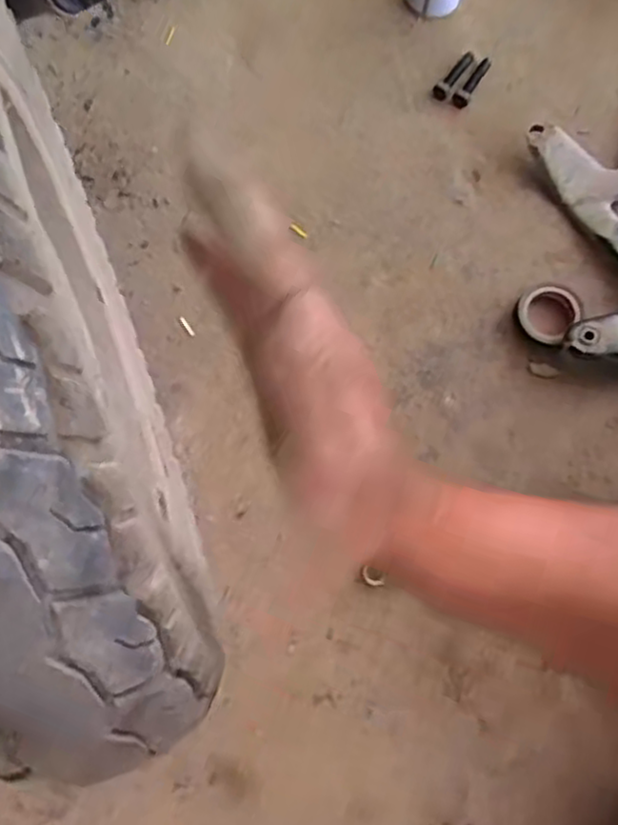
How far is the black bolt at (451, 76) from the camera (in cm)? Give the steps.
Edge pixels: (475, 55), (434, 99)
True size ≈ 5.7 cm
Size in pixels = sqrt((475 - 434)^2 + (99 - 55)^2) = 60 px
Focal length ≈ 720 px
Distance from the camera = focal length * true size / size in pixels = 720 * 5.7 / 60 = 68.4 cm
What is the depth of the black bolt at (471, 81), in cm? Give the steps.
Edge pixels: (485, 57), (455, 108)
True size ≈ 5.5 cm
Size in pixels = sqrt((485 - 455)^2 + (108 - 57)^2) = 59 px
Distance from the camera = focal length * true size / size in pixels = 720 * 5.5 / 59 = 67.1 cm
